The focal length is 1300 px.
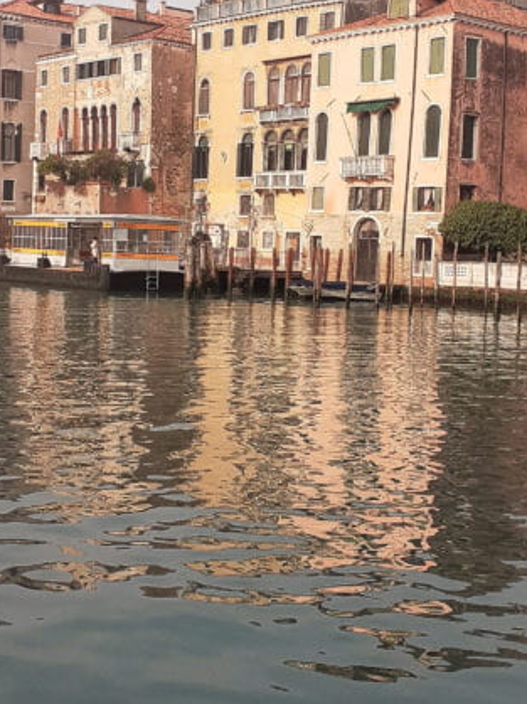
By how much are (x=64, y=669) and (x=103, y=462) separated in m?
5.56

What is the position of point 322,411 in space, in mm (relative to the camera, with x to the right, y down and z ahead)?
(699, 713, 15845)

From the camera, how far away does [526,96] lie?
138 feet

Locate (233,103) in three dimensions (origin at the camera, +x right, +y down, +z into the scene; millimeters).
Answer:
(-1172, -9593, 49743)

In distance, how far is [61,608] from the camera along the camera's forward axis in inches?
282

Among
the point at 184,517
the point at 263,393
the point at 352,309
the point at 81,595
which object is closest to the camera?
the point at 81,595

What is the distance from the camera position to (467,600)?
25.4 feet

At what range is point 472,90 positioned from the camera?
4096cm

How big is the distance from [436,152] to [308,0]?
28.4 feet

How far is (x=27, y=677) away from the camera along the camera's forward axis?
240 inches

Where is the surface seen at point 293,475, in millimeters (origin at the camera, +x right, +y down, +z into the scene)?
(255, 1072, 11442)

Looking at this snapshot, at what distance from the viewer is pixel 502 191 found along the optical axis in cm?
4224

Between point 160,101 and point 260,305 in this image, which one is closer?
point 260,305

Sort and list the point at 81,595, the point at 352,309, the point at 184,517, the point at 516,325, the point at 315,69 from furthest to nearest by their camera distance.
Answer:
the point at 315,69 > the point at 352,309 > the point at 516,325 > the point at 184,517 > the point at 81,595

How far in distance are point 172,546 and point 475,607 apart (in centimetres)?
214

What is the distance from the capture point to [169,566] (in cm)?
819

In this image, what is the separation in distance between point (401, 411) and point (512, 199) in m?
27.8

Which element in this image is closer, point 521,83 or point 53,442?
point 53,442

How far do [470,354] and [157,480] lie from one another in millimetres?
14324

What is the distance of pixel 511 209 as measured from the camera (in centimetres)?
3791

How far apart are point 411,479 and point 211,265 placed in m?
32.8

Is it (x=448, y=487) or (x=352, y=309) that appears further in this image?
(x=352, y=309)

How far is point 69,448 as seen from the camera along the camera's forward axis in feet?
40.8
